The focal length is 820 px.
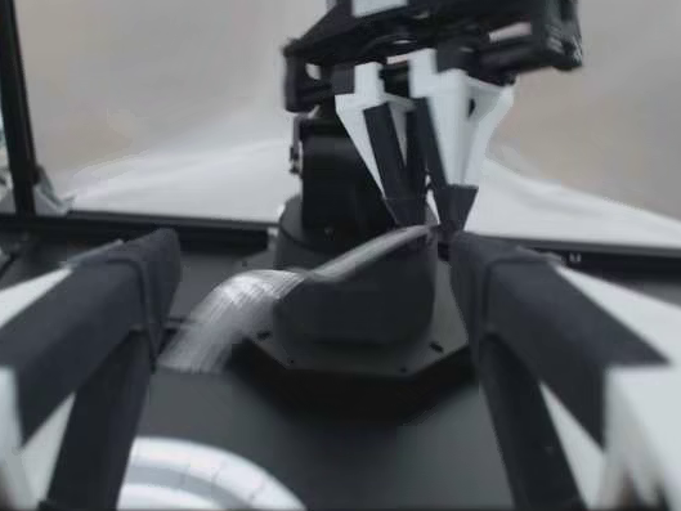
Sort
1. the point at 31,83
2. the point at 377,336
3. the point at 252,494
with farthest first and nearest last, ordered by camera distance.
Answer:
the point at 31,83 → the point at 377,336 → the point at 252,494

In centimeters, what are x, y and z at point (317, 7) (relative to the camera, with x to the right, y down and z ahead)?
(-2.2, -23.6, 77.7)

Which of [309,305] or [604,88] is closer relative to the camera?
[309,305]

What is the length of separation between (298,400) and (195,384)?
0.251ft

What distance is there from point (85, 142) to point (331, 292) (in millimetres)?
350

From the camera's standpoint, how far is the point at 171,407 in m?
0.567

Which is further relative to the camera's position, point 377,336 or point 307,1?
point 307,1

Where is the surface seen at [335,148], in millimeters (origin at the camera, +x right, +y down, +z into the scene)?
(-3, -71, 545)

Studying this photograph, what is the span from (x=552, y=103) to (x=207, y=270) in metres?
0.406

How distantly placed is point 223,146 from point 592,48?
1.264 ft

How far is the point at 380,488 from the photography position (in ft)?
1.669

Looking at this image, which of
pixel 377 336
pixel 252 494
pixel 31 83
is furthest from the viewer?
pixel 31 83

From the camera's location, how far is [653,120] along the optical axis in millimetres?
850

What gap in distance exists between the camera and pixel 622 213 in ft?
2.846

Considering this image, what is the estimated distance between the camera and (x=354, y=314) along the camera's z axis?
586mm

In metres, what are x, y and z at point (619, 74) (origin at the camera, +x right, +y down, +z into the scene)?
(0.281, -0.183, 0.837)

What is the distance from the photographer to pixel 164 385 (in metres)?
0.589

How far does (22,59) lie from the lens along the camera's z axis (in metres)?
0.725

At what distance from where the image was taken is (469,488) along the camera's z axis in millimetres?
513

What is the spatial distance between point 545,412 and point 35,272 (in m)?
0.688

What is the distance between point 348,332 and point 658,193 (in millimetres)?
456

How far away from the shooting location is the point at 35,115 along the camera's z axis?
0.755m
